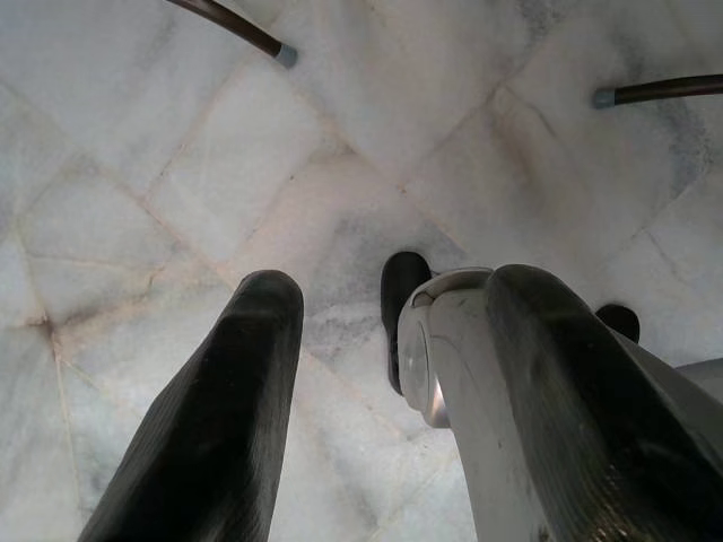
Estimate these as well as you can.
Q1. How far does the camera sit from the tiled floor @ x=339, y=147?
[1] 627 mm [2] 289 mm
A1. [1]

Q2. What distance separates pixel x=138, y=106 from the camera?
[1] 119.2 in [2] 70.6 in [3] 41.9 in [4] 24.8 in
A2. [4]

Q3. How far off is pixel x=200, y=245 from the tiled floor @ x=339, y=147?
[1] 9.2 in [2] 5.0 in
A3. [1]

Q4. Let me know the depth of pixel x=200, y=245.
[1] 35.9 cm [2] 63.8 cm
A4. [2]

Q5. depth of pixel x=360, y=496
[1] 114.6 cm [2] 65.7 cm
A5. [2]

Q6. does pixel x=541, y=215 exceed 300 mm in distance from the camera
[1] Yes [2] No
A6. [1]

